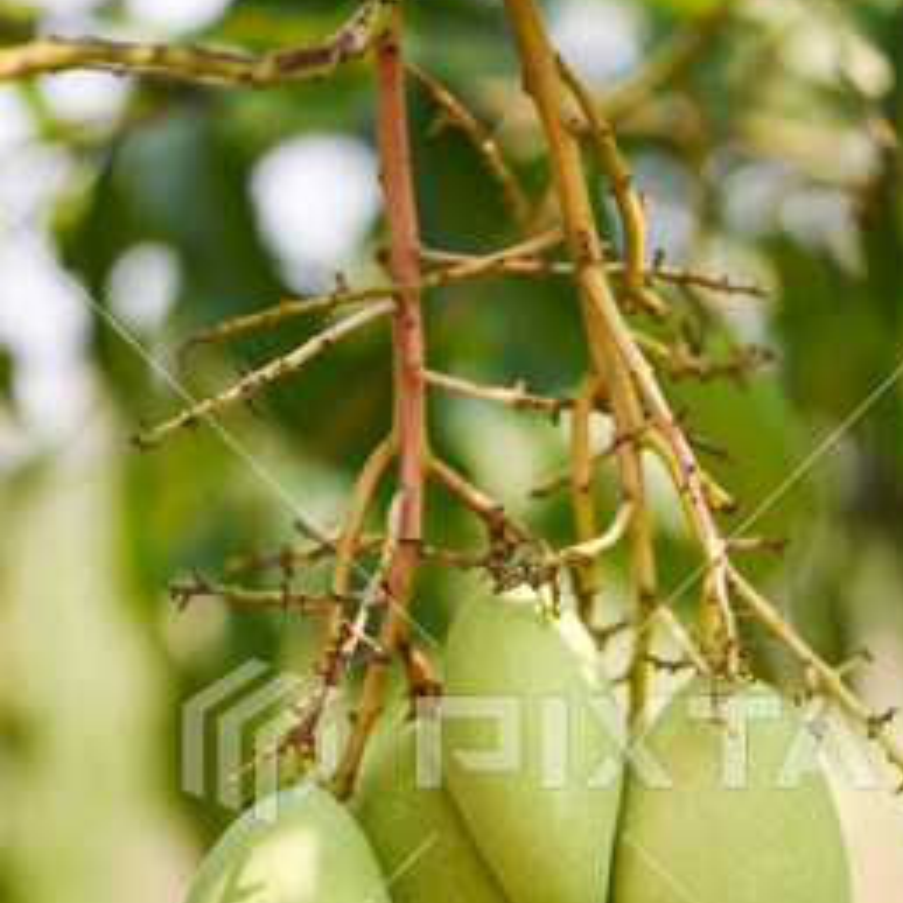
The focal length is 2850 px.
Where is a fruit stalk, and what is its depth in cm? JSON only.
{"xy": [404, 379], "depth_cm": 75.0}
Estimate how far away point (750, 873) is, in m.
0.71
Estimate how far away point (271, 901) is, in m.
0.69
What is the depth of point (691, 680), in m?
0.75
